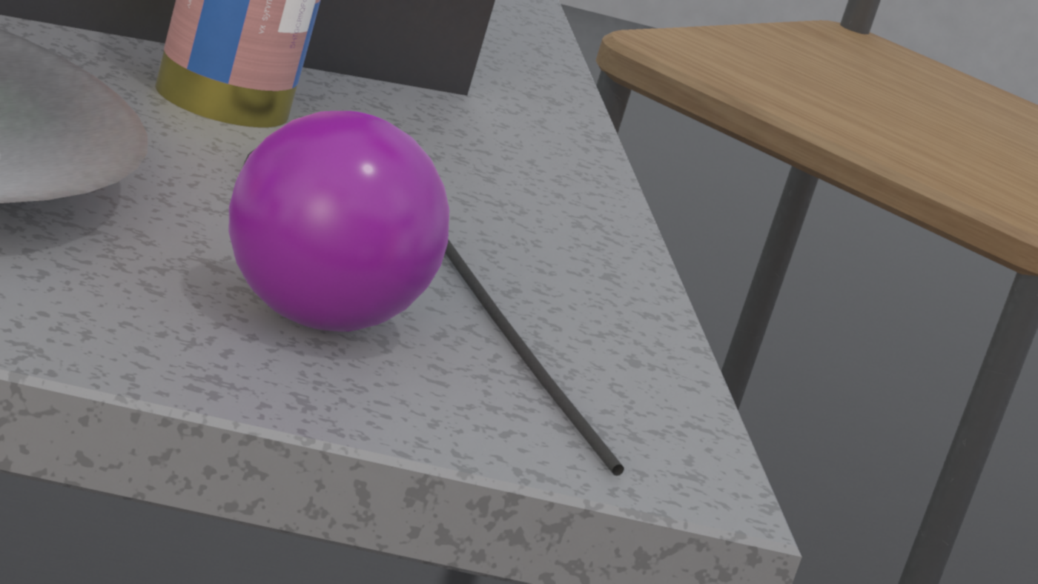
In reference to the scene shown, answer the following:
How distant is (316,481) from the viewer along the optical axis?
0.68m

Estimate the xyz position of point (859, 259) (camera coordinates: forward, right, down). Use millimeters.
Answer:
(3224, 447, -43)

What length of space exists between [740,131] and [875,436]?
84.0cm

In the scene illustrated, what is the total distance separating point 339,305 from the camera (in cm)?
72.2

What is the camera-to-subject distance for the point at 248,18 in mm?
900

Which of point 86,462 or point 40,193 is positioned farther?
point 40,193

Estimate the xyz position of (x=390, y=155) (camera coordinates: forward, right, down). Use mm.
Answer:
(721, -38, -40)

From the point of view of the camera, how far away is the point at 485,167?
95.6 cm

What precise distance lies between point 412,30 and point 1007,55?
337.2 centimetres

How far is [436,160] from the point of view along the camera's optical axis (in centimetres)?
94.6

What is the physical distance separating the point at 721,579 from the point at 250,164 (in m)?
0.18

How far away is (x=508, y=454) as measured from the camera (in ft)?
2.30

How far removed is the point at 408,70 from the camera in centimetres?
103.1

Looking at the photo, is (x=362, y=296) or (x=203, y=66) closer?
(x=362, y=296)

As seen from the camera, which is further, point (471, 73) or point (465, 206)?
point (471, 73)

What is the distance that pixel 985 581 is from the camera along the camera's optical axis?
234.0 centimetres

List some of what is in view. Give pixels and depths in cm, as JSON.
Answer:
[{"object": "ball", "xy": [339, 221], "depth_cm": 71.0}]

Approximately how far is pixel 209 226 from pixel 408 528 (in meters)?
0.17
